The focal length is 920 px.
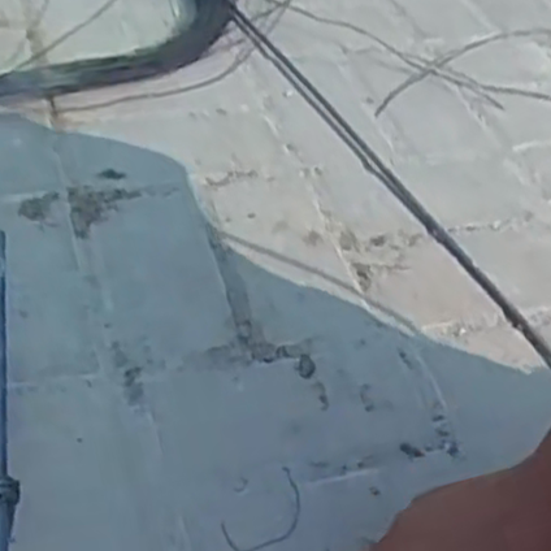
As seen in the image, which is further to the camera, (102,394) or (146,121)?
(146,121)

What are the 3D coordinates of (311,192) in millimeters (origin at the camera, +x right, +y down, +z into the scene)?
(31, -73, 823)

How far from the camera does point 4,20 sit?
3.396ft

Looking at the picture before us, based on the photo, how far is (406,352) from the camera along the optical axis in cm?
69.3

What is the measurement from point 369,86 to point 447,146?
11.4cm

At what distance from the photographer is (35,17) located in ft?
3.40

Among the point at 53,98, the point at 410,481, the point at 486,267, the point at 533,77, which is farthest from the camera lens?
the point at 533,77

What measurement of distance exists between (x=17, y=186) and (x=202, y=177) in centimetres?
16.2

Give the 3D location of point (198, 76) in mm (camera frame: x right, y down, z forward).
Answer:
(-79, -202, 935)

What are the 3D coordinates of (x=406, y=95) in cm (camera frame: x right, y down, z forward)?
(13.0, -18.0, 93.8)

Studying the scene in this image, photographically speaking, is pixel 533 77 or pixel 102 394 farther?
pixel 533 77

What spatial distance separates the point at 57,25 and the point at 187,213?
41.7 centimetres

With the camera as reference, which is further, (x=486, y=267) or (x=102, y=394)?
(x=486, y=267)

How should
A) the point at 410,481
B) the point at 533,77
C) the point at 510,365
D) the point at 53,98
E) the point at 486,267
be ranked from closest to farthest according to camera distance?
the point at 410,481 → the point at 510,365 → the point at 486,267 → the point at 53,98 → the point at 533,77

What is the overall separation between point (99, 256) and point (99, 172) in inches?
4.38

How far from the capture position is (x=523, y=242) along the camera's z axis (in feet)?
2.65

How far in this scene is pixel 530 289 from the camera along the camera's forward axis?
757 mm

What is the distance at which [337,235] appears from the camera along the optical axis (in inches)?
30.83

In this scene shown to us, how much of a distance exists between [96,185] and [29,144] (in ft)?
0.29

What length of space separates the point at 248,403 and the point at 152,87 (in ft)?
1.32

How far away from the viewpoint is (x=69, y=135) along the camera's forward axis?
2.809 feet

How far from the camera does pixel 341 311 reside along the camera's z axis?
716mm

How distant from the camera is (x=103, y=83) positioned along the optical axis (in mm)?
888
